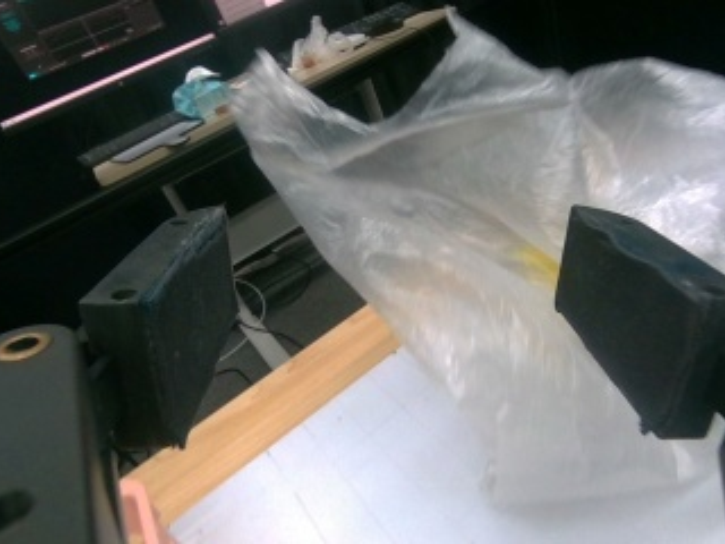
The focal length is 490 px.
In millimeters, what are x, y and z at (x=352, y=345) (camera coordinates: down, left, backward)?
(66, 9, -439)

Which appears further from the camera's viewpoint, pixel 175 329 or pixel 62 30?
pixel 62 30

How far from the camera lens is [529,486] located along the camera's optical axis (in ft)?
0.809

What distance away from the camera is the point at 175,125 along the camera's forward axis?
1.183m

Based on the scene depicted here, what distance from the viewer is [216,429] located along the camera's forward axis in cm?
41.3

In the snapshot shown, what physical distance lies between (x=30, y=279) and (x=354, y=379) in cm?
152.6

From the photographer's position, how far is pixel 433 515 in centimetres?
27.1

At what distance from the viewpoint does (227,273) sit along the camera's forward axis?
10.3 centimetres

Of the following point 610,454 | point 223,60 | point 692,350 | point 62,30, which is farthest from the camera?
point 223,60

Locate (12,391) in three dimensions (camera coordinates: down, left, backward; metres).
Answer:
(0.015, 0.044, -0.062)

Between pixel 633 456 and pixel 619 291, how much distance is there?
18.4 cm

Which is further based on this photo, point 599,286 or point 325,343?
point 325,343

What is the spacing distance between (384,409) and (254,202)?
4.521ft

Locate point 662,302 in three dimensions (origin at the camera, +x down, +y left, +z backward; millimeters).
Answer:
(5, -49, -78)

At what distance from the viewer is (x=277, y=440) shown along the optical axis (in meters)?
0.378

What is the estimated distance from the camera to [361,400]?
1.178 ft

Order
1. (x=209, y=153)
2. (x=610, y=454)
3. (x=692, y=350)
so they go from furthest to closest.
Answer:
(x=209, y=153) → (x=610, y=454) → (x=692, y=350)

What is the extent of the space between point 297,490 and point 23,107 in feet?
4.322

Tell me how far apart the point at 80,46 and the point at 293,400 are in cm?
124.9

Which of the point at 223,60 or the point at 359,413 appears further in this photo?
the point at 223,60

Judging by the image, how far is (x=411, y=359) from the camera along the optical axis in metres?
0.376

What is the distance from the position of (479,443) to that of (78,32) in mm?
1401

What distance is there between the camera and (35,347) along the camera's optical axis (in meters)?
0.070
